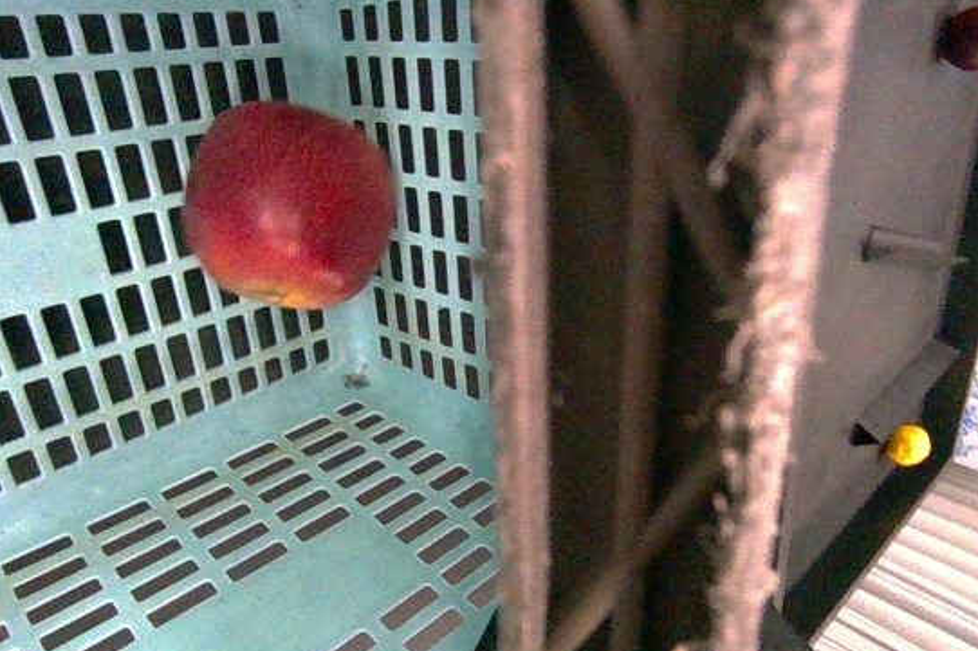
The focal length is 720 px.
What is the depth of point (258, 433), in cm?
33.8
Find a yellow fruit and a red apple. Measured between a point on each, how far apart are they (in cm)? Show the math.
Yellow fruit: pixel (910, 446), depth ≈ 124.2 cm
Red apple: pixel (287, 215), depth ≈ 26.6 cm
Offset across the image ≈ 75.8 cm
Depth offset = 124.2 − 26.6 = 97.6 cm
Distance = √(offset across the image² + depth offset²) = √(75.8² + 97.6²) = 123.6 cm
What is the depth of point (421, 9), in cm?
26.9
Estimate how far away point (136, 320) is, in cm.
29.1
